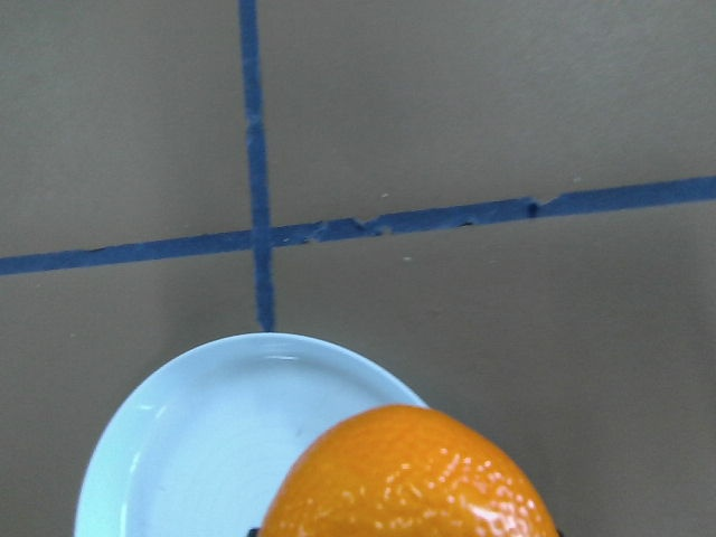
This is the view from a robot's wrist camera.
In camera coordinates, the spot at pixel (439, 384) has a depth of 23 cm.
Depth comparison of the spot at pixel (545, 360) and the spot at pixel (210, 284): the farther is the spot at pixel (210, 284).
In this image, the depth of the spot at pixel (505, 436) is roughly 22 cm.
The z-distance from the camera to the spot at pixel (222, 429) is 24 cm.
Along the camera's viewing axis, the spot at pixel (610, 195) is 22 cm out.
The Euclidean distance from the spot at pixel (376, 162) to the spot at pixel (545, 360) measures 12 cm.
The distance from the spot at pixel (610, 195) to the spot at pixel (439, 384) is 11 cm.
